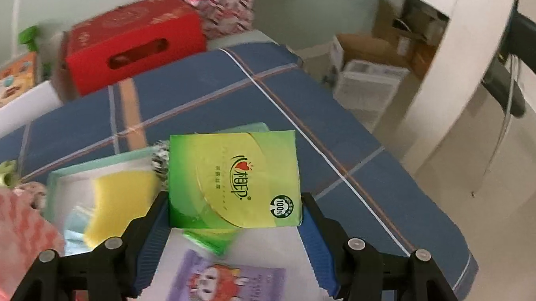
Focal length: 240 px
Horizontal move in the image needed to bring the green tissue pack to the yellow sponge: left.
toward the yellow sponge, the camera-relative depth direction for the red cardboard box at (x=125, y=42): closer
Vertical direction in the photo, the green tissue pack to the red cardboard box at (x=125, y=42): up.
toward the green tissue pack, the camera-relative depth direction for the yellow sponge: closer
If the red cardboard box at (x=125, y=42) were picked up and set down at the green tissue pack, it would have traveled across the image to the right.
